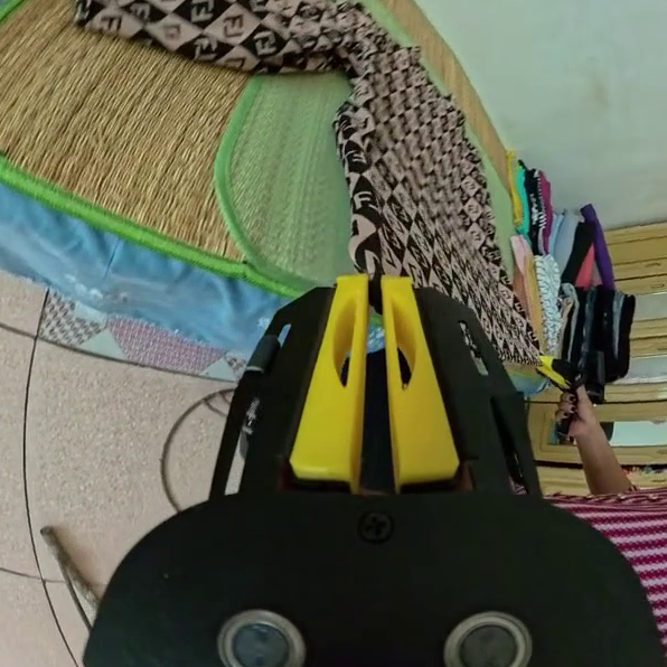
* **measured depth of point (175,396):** 0.809 meters
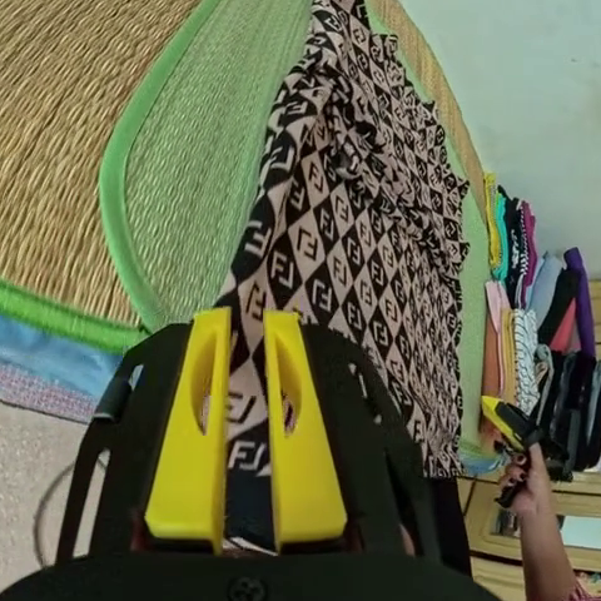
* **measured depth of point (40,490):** 0.557 meters
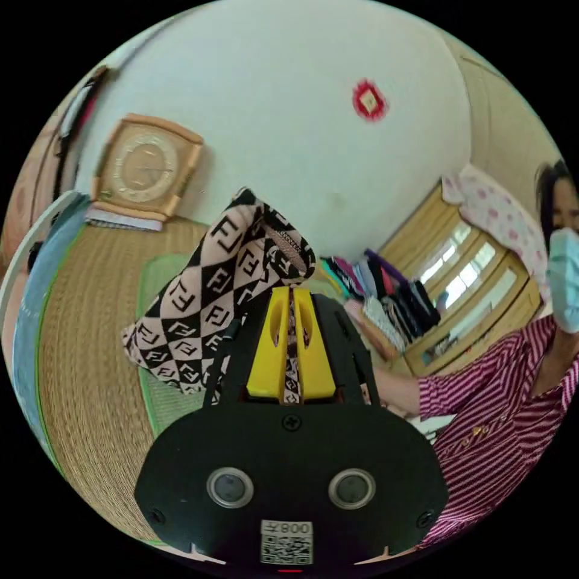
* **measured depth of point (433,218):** 1.540 meters
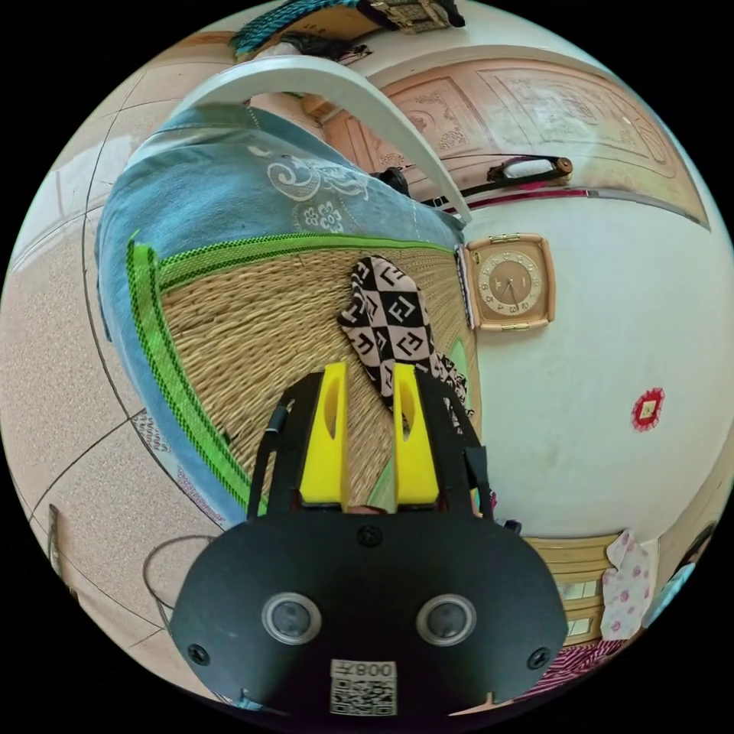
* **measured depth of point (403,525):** 0.050 meters
